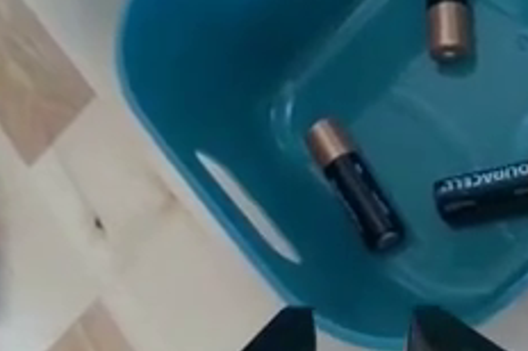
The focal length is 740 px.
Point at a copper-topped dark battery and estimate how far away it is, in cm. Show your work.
Pixel: (333, 151)
Endpoints: (318, 124), (392, 248)
Size in the image = sqrt((392 - 318)^2 + (248 - 124)^2) = 144 px
Real size ≈ 5.1 cm
Depth = focal length * real size / size in the image = 740 * 5.1 / 144 = 26.2 cm
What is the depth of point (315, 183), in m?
0.268
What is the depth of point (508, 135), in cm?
24.6
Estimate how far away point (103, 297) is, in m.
0.303
